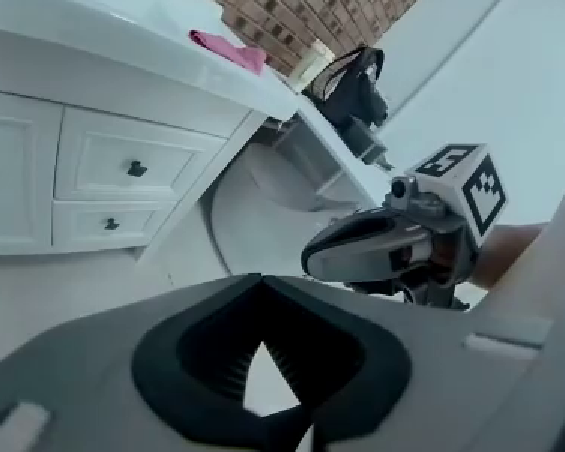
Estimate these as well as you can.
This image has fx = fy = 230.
What's the z-distance of the spot at pixel (50,189) from the camera? Use a full sentence.
The distance from the camera to the spot at pixel (50,189) comes out to 29.6 cm.

The spot at pixel (283,129) and the spot at pixel (338,93): which one is nearer to the camera? Use a full sentence.
In the depth comparison of the spot at pixel (283,129) and the spot at pixel (338,93), the closer one is the spot at pixel (338,93).

Does the camera see the spot at pixel (193,113) from a shorter distance than the spot at pixel (214,191)? Return a boolean.
true

Tell me if the spot at pixel (385,140) is beyond 55 cm from the camera. Return a boolean.
true

how far away is the spot at pixel (385,140) from the spot at pixel (338,93)
Use a full sentence.
Measured in 3D, the distance from the spot at pixel (338,93) to the spot at pixel (385,140) is 48.5 cm.

Measure the spot at pixel (193,113) to the spot at pixel (283,129), straight line. Use a full sentence.
The distance of the spot at pixel (193,113) from the spot at pixel (283,129) is about 96.4 cm.

What's the distance from my viewpoint to the spot at pixel (331,69)? Use a full sentence.
Along the camera's viewing axis, the spot at pixel (331,69) is 90.2 cm out.

